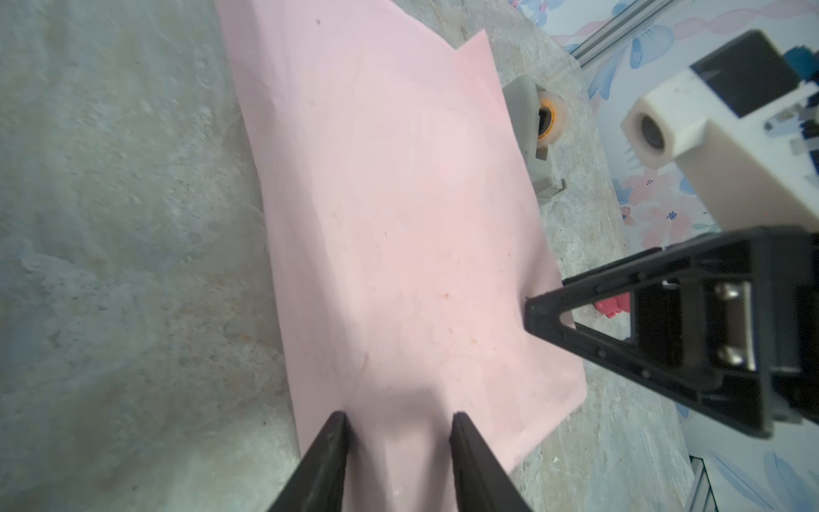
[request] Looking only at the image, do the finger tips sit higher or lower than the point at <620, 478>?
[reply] higher
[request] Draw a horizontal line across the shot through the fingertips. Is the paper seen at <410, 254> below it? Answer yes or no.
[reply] no
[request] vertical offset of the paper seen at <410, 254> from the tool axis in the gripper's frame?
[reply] up 0.040 meters
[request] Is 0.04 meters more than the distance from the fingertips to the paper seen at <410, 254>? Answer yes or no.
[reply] no
